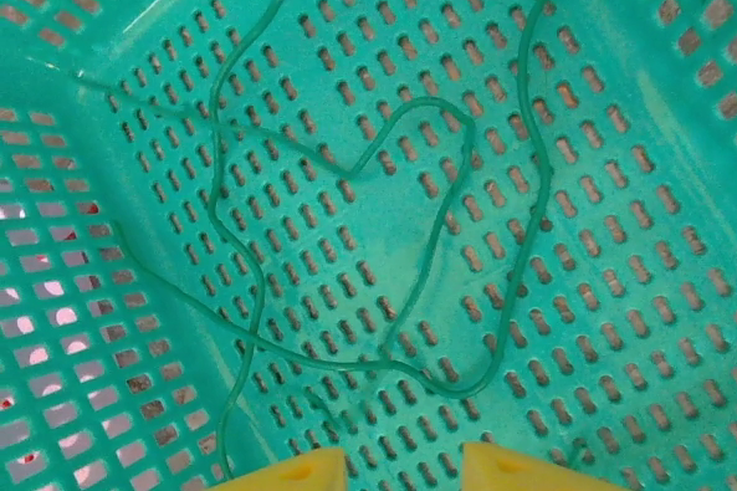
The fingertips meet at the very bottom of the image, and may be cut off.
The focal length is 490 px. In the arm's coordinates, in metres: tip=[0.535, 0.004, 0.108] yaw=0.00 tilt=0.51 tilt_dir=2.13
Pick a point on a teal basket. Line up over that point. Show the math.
Teal basket: at (644, 378)
Going straight down, the gripper lands at: (468, 381)
Offset right in the image ≈ 0.058 m
Offset up in the image ≈ 0.003 m
Image right, in the arm's axes = (cos(yaw), sin(yaw)) = (cos(0.00), sin(0.00)) = (1.000, 0.000)
Image up, in the arm's axes = (-sin(yaw), cos(yaw)) = (0.000, 1.000)
Move = offset right × image right + offset up × image up = 0.058 × (1.000, 0.000) + 0.003 × (0.000, 1.000) = (0.058, 0.003) m
New position = tip + move = (0.535, 0.004) + (0.058, 0.003) = (0.593, 0.007) m
Length of the move = √(0.058² + 0.003²) = 0.058 m
Lined up before moving (within 0.02 m)? 0.058 ≥ 0.02, so no
